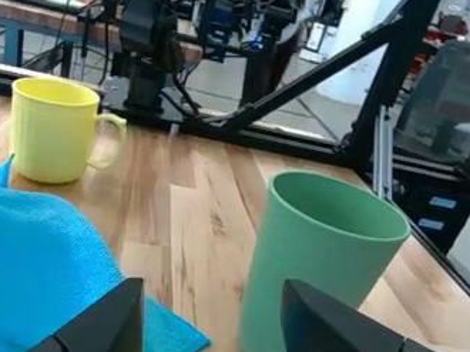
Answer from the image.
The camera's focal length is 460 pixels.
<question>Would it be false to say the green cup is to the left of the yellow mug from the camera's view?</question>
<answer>yes</answer>
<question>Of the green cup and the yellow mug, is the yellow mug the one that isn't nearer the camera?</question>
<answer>yes</answer>
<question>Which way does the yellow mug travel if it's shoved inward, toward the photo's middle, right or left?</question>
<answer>right</answer>
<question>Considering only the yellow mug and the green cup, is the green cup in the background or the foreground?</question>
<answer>the foreground</answer>
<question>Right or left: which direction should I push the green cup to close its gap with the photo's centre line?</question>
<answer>left</answer>
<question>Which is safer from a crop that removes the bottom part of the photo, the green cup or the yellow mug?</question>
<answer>the yellow mug</answer>
